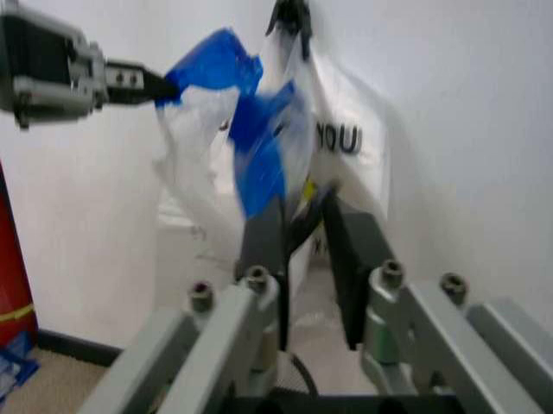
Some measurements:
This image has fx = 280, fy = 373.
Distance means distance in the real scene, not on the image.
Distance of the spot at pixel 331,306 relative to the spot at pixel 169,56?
approximately 44.4 cm
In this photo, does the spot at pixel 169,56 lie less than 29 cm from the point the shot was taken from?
no
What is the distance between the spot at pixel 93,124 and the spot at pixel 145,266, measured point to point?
approximately 25.4 cm
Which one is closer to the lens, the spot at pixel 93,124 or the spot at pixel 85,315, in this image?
the spot at pixel 93,124
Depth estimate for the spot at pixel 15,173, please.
approximately 71.3 cm
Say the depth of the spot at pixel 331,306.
approximately 47.7 cm
